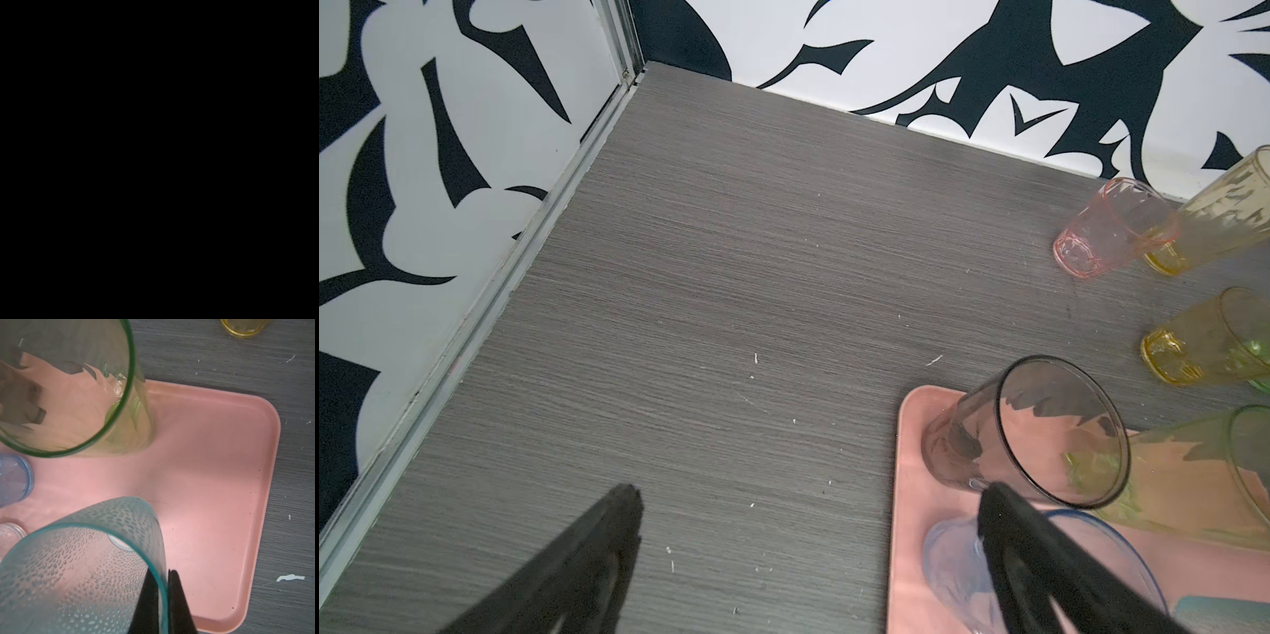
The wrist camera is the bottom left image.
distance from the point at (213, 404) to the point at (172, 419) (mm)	51
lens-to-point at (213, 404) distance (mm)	207
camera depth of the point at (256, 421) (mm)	200
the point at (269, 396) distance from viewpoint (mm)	200
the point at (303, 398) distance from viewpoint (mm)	195
